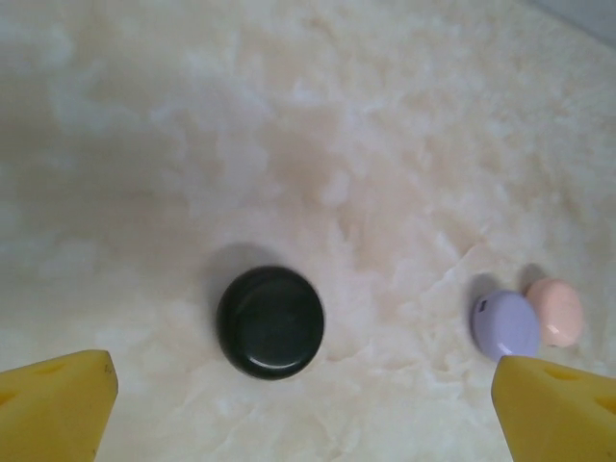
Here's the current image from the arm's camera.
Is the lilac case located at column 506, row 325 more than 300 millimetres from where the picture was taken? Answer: No.
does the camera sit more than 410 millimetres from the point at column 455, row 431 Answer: No.
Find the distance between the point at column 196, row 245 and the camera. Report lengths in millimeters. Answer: 170 millimetres.
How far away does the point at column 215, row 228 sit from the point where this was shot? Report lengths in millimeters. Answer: 176 millimetres.
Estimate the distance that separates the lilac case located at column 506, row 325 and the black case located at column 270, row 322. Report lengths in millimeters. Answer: 160 millimetres.
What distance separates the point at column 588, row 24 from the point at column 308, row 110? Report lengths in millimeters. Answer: 499 millimetres.
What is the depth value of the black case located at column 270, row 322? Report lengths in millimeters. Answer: 159 millimetres.
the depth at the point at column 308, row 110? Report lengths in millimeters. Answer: 218 millimetres.
